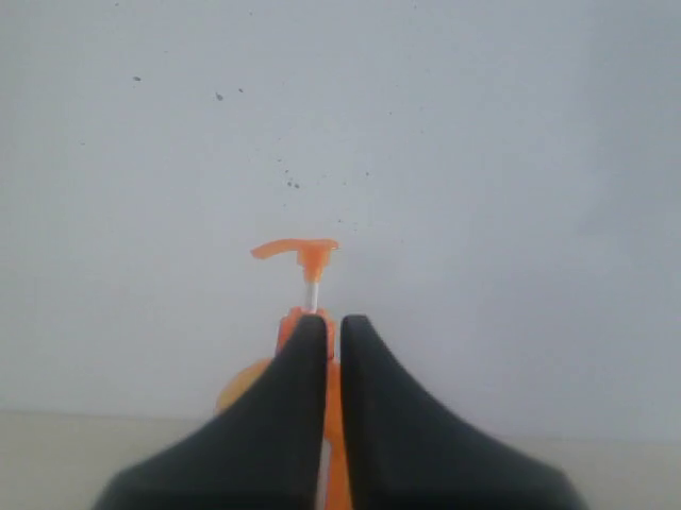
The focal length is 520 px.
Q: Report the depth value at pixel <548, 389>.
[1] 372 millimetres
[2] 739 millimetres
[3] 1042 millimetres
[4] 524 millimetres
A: 2
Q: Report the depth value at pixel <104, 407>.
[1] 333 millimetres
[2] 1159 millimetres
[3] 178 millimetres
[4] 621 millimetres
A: 4
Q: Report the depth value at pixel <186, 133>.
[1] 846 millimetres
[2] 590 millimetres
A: 2
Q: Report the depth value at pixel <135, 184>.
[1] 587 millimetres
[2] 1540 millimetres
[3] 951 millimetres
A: 1
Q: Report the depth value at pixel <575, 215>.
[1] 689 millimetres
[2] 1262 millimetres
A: 1
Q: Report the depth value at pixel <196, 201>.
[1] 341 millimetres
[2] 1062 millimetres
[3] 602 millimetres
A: 3
